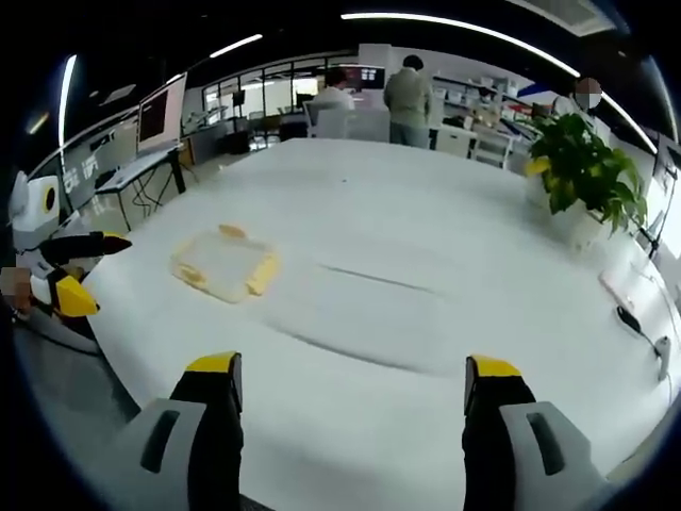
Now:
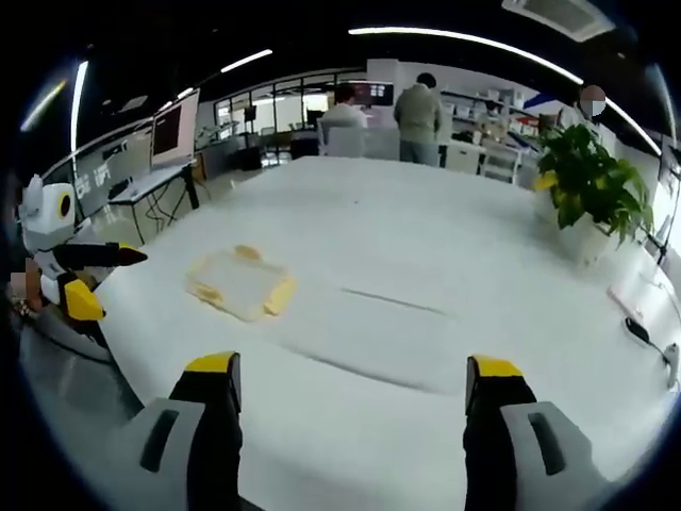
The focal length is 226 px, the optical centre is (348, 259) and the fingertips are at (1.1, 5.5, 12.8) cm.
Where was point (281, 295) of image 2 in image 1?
[264, 273]
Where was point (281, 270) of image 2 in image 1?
[265, 247]
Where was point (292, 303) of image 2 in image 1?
[276, 282]
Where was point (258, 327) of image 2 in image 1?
[241, 307]
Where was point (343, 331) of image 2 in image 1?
[329, 310]
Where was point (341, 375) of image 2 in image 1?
[329, 356]
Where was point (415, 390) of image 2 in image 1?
[407, 371]
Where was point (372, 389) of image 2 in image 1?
[363, 371]
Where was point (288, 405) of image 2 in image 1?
[277, 387]
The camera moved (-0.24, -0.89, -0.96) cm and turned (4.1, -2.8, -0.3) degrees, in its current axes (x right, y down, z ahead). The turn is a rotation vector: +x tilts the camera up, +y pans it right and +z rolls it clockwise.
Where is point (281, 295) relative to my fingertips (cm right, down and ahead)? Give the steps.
Same point in image 1: (264, 273)
Lens distortion: small
With the camera's turn undone = (264, 273) rotated by (-4.1, 2.8, 0.3) degrees = (276, 289)
Parallax in y = 289 - 295 = -6 px, too small to triangulate
Depth ≈ 29.6 cm
Right of the camera ≈ -9.2 cm
Down from the camera ≈ 5.0 cm
Offset = (right, down, depth) - fingertips = (-9.2, 5.0, 29.6) - (1.1, 5.5, 12.8) = (-10.3, -0.5, 16.8) cm
Would the fingertips close on that exact spot? no
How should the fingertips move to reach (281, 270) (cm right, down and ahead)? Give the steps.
Same point in image 1: (265, 247)
Lens distortion: small
With the camera's turn undone = (265, 247) rotated by (-4.1, 2.8, 0.3) degrees = (277, 263)
Parallax in y = 263 - 270 = -7 px, too small to triangulate
Depth ≈ 34.0 cm
Right of the camera ≈ -10.5 cm
Down from the camera ≈ 1.8 cm
Offset = (right, down, depth) - fingertips = (-10.5, 1.8, 34.0) - (1.1, 5.5, 12.8) = (-11.6, -3.7, 21.2) cm
Would the fingertips close on that exact spot? no
